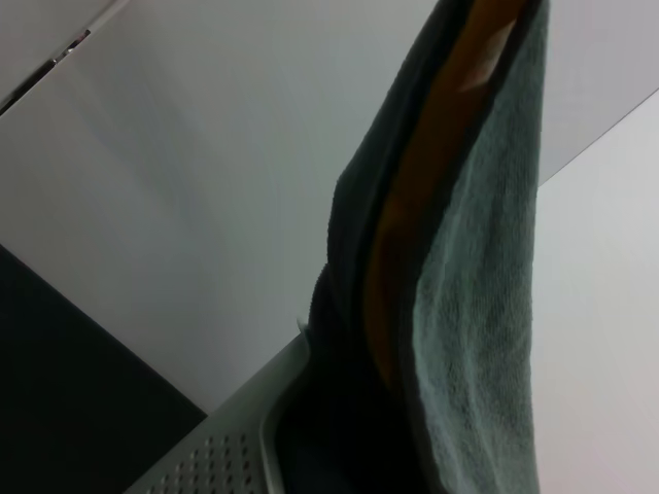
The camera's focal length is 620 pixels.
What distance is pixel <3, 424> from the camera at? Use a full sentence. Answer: Seen from the camera, pixel <3, 424> lies at a depth of 52.7 centimetres.
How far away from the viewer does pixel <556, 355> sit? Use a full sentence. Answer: The camera is separated from pixel <556, 355> by 49.3 centimetres.
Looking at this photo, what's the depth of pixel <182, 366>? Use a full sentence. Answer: In camera coordinates, pixel <182, 366> has a depth of 63.1 centimetres.
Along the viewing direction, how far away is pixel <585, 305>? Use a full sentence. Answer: Pixel <585, 305> appears at a camera distance of 50.4 centimetres.
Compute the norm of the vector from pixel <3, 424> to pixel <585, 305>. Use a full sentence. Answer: Taking depth into account, pixel <3, 424> and pixel <585, 305> are 49.0 centimetres apart.
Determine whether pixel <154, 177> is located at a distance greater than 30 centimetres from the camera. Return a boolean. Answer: true
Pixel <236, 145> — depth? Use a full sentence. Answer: The range from the camera to pixel <236, 145> is 56.3 centimetres.
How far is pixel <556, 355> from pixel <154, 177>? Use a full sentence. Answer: The vector from pixel <556, 355> to pixel <154, 177> has a length of 37.7 centimetres.
